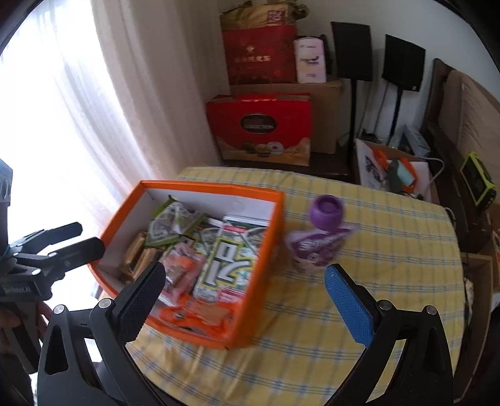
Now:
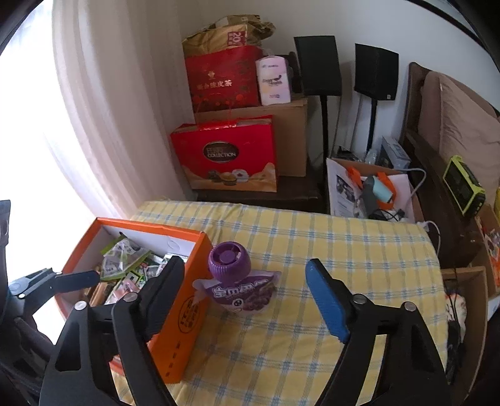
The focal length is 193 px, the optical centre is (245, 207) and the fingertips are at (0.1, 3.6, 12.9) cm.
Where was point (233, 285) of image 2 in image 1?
[321, 237]
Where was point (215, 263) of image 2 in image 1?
[320, 211]
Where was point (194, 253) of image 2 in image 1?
[276, 210]
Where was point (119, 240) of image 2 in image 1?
[169, 203]
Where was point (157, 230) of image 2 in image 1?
[223, 190]
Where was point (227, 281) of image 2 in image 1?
[328, 229]
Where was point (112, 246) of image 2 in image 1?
[163, 209]
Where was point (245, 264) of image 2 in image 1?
[340, 216]
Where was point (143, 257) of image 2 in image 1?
[198, 220]
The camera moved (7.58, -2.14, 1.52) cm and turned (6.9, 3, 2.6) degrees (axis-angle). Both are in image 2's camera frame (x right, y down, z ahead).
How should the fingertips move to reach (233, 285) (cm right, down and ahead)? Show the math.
In image 1: (321, 237)
Lens distortion: too large to triangulate
Depth by eye ~ 15.7 cm
Right of the camera ~ -1.0 cm
Down from the camera ~ 6.8 cm
Offset = (right, down, depth) - fingertips = (-1.0, 6.8, 15.7) - (0.1, 3.6, 12.9) = (-1.1, 3.2, 2.8) cm
Between the fingers? no
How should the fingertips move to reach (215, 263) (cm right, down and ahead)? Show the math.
In image 1: (320, 211)
Lens distortion: small
With the camera's turn undone = (320, 211) rotated by (-6.9, -3, -2.6) degrees = (310, 231)
Shift in x = 310 - 215 = 95 px
Pixels from centre = 310 - 245 = 65 px
Depth = (focal length * move right - pixels from centre * move ahead) / shift = (193 * 7.58 - 65 * 1.52) / 95 = (1462.94 - 98.8) / 95 = 1364.14 / 95 = 14.4 cm
Right of the camera ~ -2.3 cm
Down from the camera ~ 4.3 cm
Offset = (right, down, depth) - fingertips = (-2.3, 4.3, 14.4) - (0.1, 3.6, 12.9) = (-2.4, 0.7, 1.5) cm
Between the fingers? maybe
